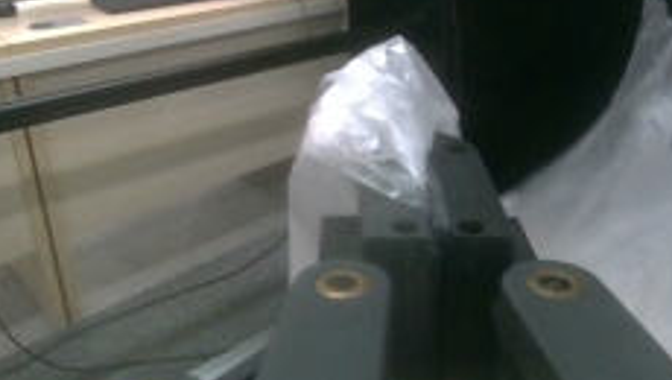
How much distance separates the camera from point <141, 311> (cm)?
168 centimeters
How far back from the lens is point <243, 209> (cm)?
209 centimeters
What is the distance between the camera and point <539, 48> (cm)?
138 centimeters
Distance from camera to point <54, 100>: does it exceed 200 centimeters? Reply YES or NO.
NO
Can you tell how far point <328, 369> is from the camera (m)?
0.06 meters
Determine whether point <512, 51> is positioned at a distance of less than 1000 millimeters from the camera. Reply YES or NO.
NO
